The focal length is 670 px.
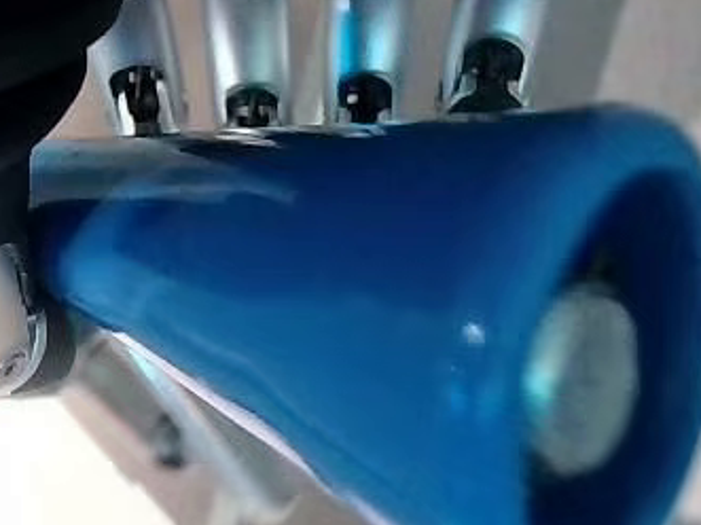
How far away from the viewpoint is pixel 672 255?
74 mm

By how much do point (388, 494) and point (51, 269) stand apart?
2.58 inches

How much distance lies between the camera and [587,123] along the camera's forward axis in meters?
0.064

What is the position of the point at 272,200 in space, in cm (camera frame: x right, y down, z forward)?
(-0.9, -0.7, 7.3)

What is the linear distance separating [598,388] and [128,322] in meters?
0.060

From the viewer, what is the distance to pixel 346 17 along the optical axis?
0.491 feet

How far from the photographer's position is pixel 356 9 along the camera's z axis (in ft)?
0.472

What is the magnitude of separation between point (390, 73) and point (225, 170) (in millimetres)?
87

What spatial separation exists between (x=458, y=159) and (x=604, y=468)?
0.048 meters

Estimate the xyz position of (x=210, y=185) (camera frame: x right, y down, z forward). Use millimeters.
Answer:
(-18, -10, 83)

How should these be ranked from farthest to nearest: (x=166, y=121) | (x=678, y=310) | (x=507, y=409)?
(x=166, y=121) > (x=678, y=310) > (x=507, y=409)

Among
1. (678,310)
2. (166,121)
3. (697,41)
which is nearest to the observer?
(678,310)

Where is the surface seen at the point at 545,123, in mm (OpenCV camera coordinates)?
(18, -13, 65)

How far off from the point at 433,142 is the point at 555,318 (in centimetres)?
2.2

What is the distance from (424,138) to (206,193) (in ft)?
0.092

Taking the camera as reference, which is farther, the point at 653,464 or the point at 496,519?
the point at 653,464

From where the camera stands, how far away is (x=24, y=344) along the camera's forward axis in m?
0.125

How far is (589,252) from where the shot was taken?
62mm

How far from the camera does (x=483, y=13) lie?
140mm

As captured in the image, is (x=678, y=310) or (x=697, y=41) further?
(x=697, y=41)

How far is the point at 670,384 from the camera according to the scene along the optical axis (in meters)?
0.088

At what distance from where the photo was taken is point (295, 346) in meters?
0.065

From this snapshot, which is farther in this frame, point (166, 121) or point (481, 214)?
point (166, 121)
